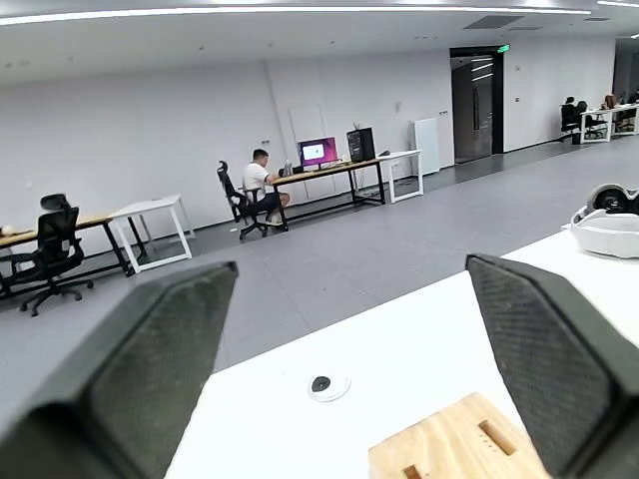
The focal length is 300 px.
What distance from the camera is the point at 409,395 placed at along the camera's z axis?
36.7 centimetres

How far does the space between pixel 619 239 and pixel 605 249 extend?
0.03 meters

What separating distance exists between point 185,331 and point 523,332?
0.256 ft

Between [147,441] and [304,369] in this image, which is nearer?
[147,441]

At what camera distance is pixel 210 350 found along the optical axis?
82 mm

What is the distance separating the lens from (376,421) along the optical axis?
1.120 feet

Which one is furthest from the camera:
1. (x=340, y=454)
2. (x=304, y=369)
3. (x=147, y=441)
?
(x=304, y=369)

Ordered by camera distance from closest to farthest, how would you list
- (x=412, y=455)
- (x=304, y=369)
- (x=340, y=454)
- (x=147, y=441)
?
(x=147, y=441)
(x=412, y=455)
(x=340, y=454)
(x=304, y=369)

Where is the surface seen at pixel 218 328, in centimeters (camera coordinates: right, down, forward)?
(-3.3, 2.1, 8.6)

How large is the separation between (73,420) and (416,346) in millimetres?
444

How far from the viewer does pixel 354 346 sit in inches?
18.23

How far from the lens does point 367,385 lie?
391 millimetres

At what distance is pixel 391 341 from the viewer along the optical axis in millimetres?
461

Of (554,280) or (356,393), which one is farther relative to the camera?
(356,393)

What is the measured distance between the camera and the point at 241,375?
0.44m

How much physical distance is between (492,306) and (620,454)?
0.04m

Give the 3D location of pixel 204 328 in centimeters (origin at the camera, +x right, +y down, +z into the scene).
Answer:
(-3.4, 1.9, 7.8)

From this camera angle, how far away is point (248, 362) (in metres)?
0.47

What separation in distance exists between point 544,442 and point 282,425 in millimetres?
350

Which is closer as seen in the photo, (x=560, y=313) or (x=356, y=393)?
(x=560, y=313)

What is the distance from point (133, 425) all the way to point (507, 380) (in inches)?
3.31

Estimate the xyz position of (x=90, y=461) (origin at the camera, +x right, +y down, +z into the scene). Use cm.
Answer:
(-3.9, 3.3, 4.8)

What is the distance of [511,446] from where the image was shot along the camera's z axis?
20.7 cm
